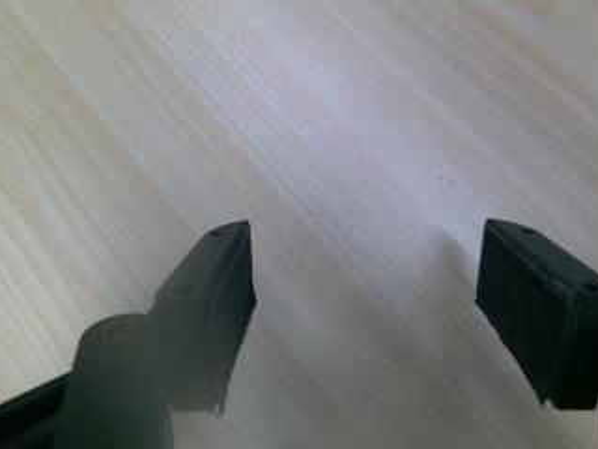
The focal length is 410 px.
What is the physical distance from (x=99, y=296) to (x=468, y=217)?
0.387ft

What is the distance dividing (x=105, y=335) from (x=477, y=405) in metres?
0.10

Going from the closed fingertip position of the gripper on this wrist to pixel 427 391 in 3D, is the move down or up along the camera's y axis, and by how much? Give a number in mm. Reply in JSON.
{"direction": "down", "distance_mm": 43}

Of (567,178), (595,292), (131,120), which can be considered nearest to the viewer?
(595,292)

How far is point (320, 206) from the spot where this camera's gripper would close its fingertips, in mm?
22

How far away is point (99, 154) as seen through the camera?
13.9cm

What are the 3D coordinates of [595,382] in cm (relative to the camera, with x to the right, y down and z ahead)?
(5.2, 2.8, 6.6)

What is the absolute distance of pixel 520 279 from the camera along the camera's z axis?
0.08 metres

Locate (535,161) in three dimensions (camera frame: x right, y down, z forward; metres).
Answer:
(0.073, -0.019, 0.119)

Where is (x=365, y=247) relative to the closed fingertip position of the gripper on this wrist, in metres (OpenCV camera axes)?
(0.003, 0.001, 0.012)

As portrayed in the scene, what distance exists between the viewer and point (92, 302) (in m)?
0.13

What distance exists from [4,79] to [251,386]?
13.3 centimetres

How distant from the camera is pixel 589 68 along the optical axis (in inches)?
4.73

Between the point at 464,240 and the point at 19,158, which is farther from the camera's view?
the point at 19,158

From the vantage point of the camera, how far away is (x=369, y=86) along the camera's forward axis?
0.13 meters

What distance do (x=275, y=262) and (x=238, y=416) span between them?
0.05m

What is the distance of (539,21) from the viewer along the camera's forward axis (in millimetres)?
124

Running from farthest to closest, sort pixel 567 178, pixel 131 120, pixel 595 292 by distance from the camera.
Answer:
pixel 131 120 > pixel 567 178 > pixel 595 292

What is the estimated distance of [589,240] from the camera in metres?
0.11

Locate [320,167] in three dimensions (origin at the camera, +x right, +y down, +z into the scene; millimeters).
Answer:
(7, -18, 128)

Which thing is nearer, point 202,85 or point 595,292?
point 595,292

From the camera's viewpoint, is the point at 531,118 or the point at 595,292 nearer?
the point at 595,292

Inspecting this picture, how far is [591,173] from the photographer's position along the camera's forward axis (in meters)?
0.12

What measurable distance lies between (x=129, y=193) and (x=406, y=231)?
89 millimetres

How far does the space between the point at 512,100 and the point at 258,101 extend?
0.265 feet

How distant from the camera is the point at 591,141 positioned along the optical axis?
4.62 inches

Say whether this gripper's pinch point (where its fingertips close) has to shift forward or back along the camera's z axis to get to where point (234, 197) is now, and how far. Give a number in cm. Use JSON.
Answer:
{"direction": "forward", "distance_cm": 2.0}
